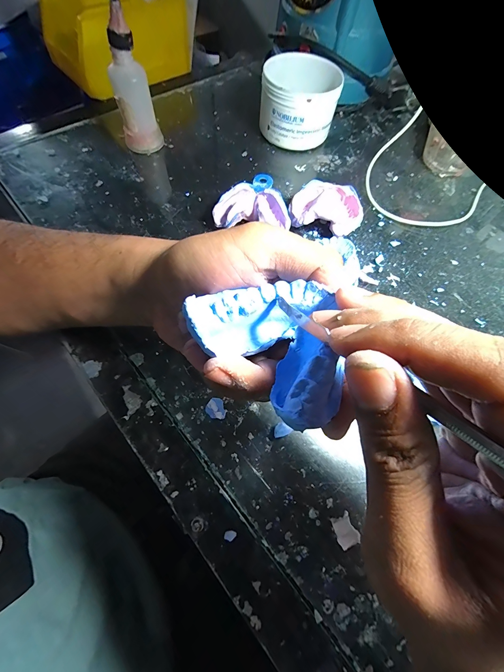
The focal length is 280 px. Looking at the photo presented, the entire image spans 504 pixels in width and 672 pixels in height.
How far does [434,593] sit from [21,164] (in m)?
0.469

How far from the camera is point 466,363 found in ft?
0.225

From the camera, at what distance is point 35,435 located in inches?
34.52

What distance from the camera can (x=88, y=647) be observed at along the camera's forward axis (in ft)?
0.702

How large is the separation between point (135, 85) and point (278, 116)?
154 millimetres

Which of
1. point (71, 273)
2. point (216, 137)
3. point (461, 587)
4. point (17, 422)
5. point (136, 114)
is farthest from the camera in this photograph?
point (17, 422)

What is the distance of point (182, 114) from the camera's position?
1.221 ft

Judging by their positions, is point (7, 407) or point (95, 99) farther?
point (7, 407)

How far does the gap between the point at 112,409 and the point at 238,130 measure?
0.367 metres

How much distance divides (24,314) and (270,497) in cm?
21.3

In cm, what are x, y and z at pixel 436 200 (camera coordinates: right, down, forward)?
(22.2, -16.3, 33.1)

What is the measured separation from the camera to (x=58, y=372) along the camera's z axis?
992mm

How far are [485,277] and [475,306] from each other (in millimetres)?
42

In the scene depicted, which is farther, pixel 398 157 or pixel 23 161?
pixel 398 157

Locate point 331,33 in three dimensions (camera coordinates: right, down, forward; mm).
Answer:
(95, -363, 332)

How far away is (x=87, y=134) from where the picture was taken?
34.1cm

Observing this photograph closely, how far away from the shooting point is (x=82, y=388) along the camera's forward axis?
977mm

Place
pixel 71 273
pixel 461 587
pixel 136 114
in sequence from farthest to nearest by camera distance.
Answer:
pixel 136 114, pixel 71 273, pixel 461 587

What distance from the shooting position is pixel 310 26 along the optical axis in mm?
337

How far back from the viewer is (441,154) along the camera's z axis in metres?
0.338

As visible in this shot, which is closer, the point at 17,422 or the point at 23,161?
the point at 23,161

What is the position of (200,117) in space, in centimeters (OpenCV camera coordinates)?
(-6.8, -28.7, 36.4)

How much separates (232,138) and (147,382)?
0.325m
